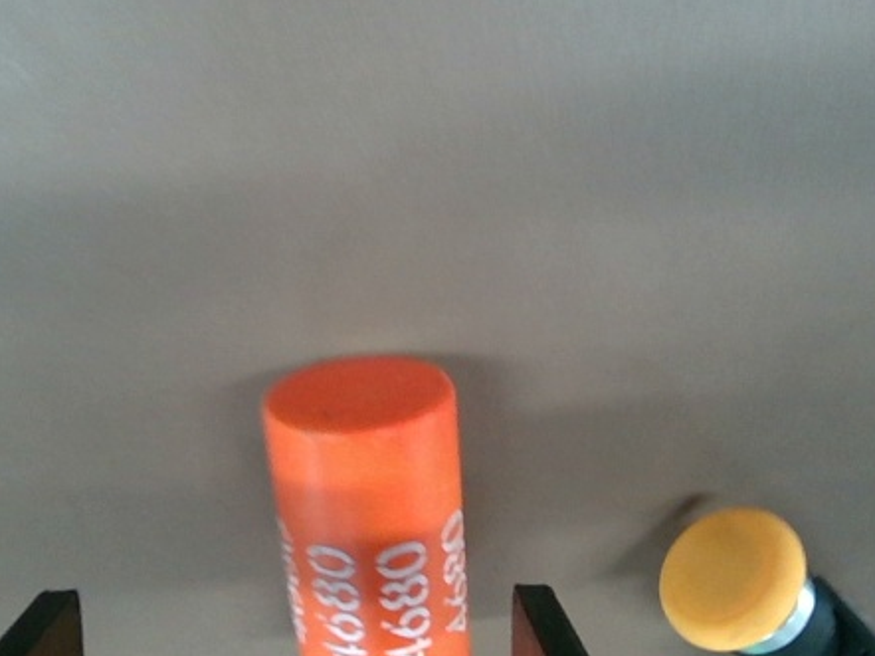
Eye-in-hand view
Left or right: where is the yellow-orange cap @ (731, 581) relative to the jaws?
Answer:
Right
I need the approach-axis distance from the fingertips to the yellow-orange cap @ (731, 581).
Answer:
2.6 cm
